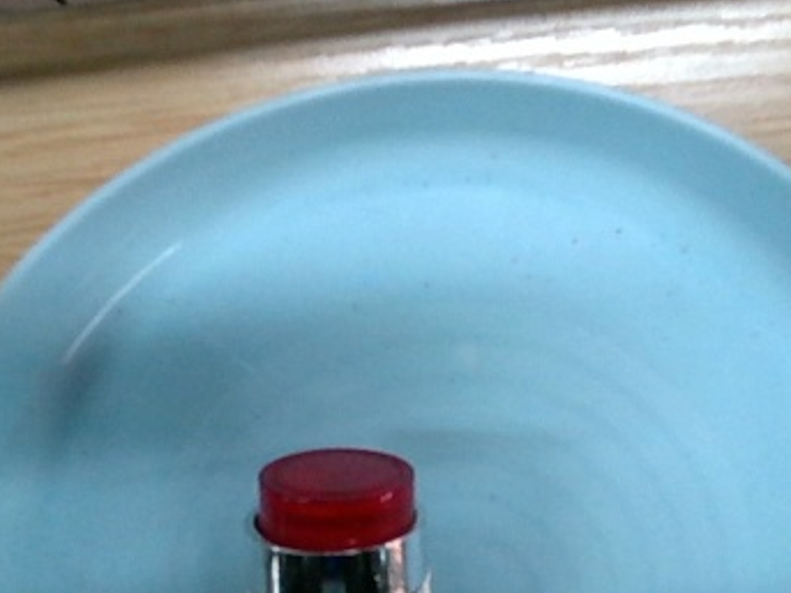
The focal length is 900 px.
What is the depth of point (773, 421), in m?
0.170
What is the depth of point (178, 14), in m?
0.156
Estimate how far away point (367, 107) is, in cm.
14.7
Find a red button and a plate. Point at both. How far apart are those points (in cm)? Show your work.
Red button: at (330, 499), depth: about 13.0 cm
Plate: at (683, 411), depth: about 17.0 cm
Gap across the image: about 6.5 cm
Depth gap = 17.0 - 13.0 = 4.0 cm
Total distance = sqrt(gap across the image^2 + depth gap^2) = sqrt(6.5^2 + 4.0^2) = 7.6 cm
